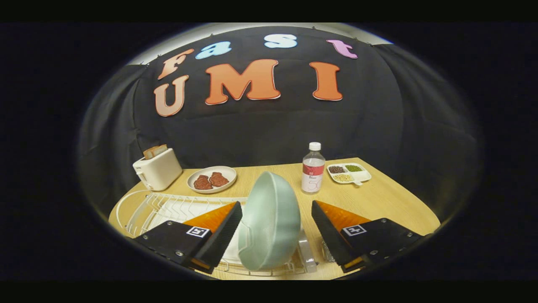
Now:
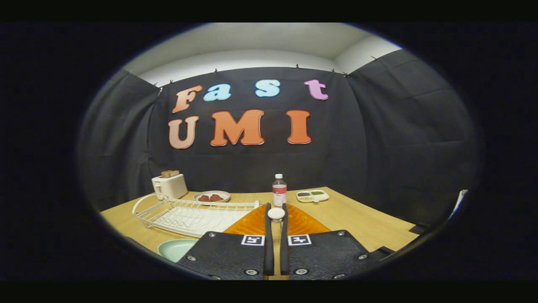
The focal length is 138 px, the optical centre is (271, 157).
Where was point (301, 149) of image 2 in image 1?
[331, 107]
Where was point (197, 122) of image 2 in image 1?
[187, 81]
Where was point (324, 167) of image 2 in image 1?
[357, 133]
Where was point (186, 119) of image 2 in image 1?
[174, 81]
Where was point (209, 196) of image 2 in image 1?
[208, 176]
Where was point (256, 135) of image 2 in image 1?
[268, 87]
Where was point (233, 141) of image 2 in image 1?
[237, 96]
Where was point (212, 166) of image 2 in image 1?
[209, 133]
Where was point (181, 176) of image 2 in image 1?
[170, 151]
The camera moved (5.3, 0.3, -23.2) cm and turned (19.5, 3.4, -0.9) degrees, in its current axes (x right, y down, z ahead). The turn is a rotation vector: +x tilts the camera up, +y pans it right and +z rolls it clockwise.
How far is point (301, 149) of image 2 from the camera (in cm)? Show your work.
In image 1: (331, 107)
Lens distortion: too large to triangulate
Depth by eye ≈ 84.6 cm
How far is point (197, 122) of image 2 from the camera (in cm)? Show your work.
In image 1: (187, 81)
Lens distortion: too large to triangulate
Depth by eye ≈ 82.0 cm
